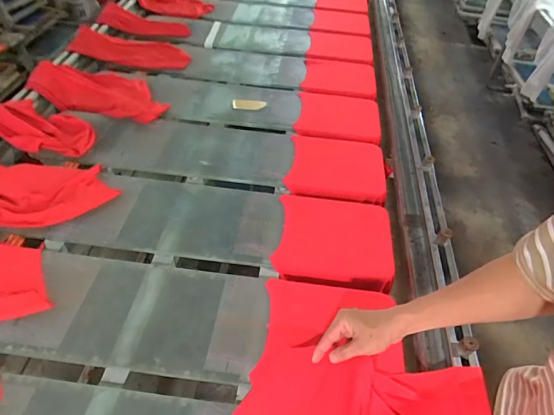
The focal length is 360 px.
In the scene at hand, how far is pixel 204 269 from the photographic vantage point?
73.9cm

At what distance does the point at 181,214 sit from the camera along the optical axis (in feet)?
2.66

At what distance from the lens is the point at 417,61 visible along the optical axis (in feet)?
8.55

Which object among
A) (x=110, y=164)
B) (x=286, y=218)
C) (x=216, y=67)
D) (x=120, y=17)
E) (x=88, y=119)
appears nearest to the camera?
(x=286, y=218)

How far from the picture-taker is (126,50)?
1.25m

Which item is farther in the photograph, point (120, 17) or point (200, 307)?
point (120, 17)

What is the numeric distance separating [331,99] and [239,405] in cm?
89.8

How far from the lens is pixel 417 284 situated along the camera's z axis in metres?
0.73

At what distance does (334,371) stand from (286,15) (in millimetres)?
1367

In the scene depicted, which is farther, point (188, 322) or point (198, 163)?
point (198, 163)

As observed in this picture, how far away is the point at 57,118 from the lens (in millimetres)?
988

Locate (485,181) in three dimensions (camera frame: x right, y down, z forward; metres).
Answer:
(1.090, -0.137, 1.866)

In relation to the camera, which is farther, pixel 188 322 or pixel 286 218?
pixel 286 218

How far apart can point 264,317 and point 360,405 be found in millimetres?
214

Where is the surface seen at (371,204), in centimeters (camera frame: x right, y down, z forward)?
(22.9, -0.7, 86.7)

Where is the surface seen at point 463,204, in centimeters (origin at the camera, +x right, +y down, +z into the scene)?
(96.8, -1.2, 185.2)

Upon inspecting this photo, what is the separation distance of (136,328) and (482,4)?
276.7 cm

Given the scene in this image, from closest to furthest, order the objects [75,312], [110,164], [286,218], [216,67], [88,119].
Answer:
[75,312] < [286,218] < [110,164] < [88,119] < [216,67]

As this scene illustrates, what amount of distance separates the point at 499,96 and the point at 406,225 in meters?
2.06

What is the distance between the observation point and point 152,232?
2.547ft

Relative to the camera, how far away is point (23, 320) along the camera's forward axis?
24.96 inches

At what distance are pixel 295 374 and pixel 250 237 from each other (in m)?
0.30

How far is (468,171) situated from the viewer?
218.6 cm
